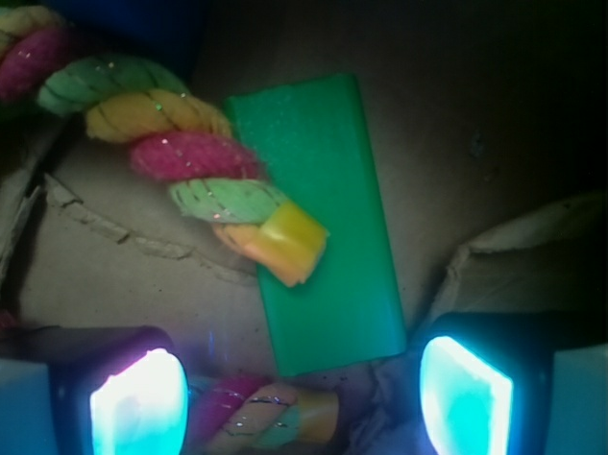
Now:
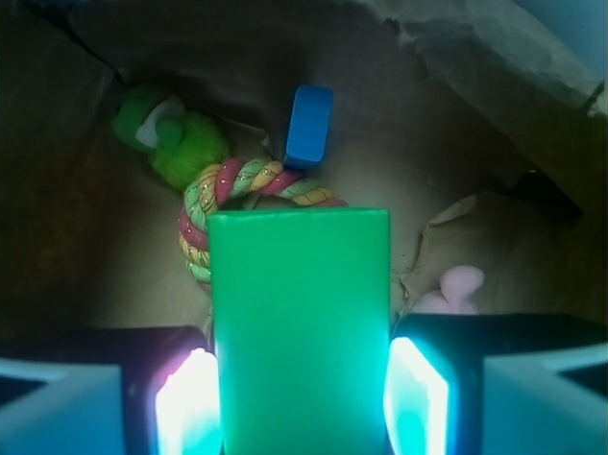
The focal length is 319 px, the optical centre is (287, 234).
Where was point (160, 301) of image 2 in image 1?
out of view
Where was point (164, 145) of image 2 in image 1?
out of view
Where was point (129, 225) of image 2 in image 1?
out of view
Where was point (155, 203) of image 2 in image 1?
out of view
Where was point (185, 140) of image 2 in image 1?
out of view
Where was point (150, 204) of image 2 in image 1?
out of view
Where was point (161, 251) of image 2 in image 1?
out of view
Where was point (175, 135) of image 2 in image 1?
out of view
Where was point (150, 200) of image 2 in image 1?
out of view
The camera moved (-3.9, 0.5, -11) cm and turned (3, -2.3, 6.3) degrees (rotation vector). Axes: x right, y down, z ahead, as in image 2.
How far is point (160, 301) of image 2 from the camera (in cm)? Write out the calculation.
Same point in image 1: out of view, so can't triangulate
Estimated depth ≈ 18.1 cm
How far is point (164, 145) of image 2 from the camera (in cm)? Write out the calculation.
Same point in image 1: out of view, so can't triangulate
Estimated depth ≈ 15.3 cm
